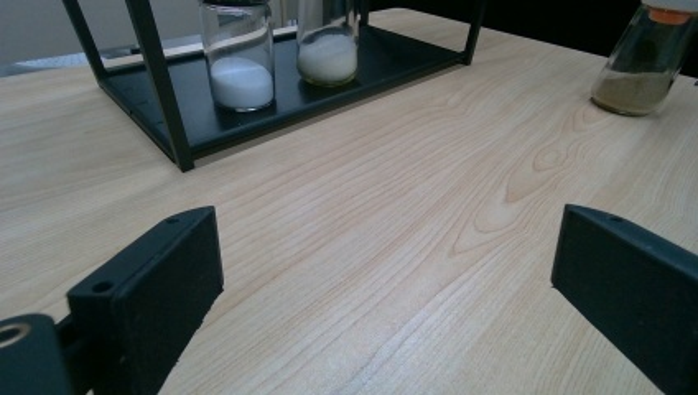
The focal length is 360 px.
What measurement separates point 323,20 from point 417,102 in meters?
0.13

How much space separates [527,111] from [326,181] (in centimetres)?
26.1

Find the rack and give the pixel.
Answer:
(165, 124)

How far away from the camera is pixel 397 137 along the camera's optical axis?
33.5cm

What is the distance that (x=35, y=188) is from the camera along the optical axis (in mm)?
261

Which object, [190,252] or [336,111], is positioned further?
[336,111]

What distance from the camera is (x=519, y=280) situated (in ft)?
0.70

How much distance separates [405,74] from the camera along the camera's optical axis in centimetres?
43.6

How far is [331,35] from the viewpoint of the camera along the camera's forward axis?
36.9 cm

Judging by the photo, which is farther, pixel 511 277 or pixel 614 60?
pixel 614 60

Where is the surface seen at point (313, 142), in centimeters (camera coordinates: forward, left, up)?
(31.9, 3.2, 5.0)

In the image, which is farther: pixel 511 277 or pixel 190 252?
pixel 511 277

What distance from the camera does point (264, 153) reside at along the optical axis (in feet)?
0.99

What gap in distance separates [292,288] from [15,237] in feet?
0.60

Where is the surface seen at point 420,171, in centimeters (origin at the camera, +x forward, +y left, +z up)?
(29.4, -5.9, 2.1)

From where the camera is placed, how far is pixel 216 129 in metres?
0.32

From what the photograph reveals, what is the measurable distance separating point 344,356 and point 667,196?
0.29 meters

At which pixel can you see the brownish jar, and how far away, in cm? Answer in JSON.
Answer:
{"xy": [637, 63], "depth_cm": 36.8}

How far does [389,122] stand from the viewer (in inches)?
14.06
